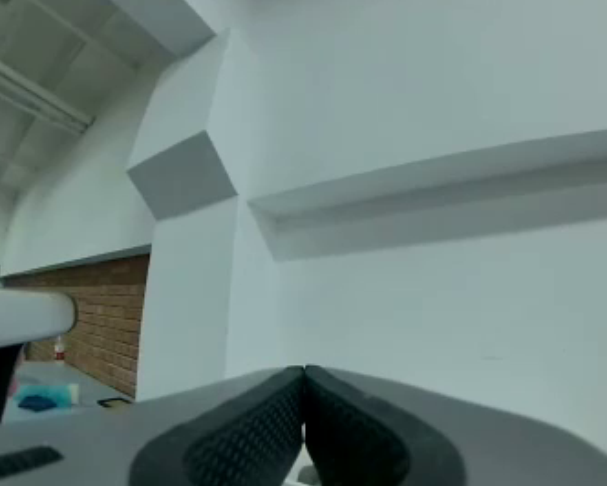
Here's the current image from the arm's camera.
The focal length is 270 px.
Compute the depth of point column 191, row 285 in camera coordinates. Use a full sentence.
From the viewpoint of this photo, point column 191, row 285 is 73.7 cm away.

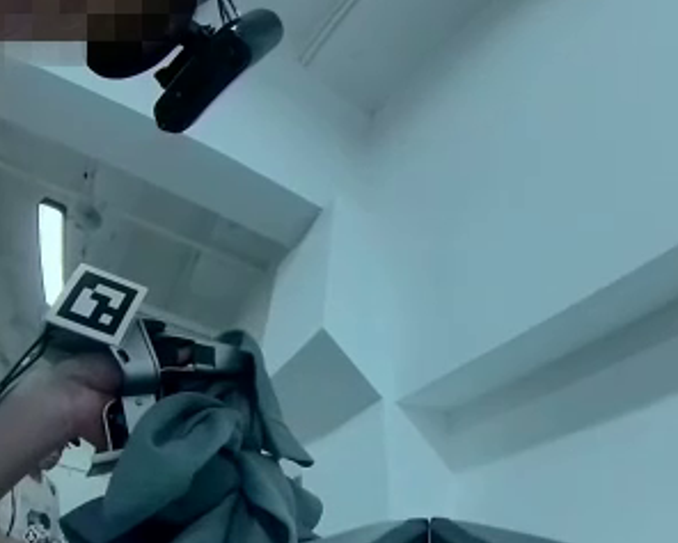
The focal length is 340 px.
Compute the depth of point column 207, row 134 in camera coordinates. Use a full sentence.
From the viewpoint of this photo, point column 207, row 134 is 104.8 cm away.

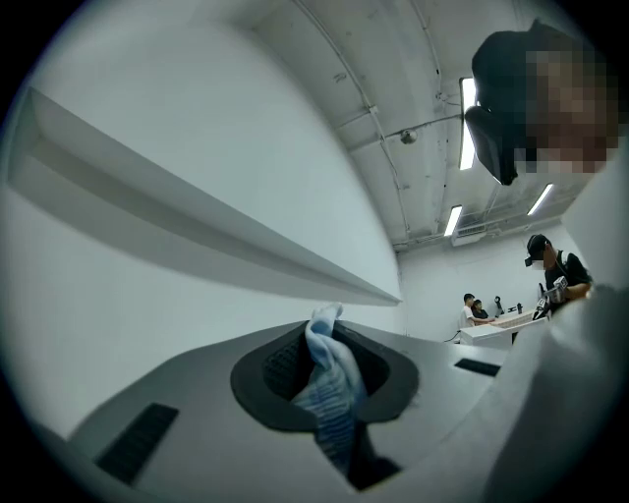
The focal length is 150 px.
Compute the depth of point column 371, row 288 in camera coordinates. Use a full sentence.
From the viewpoint of this photo, point column 371, row 288 is 132.4 cm away.

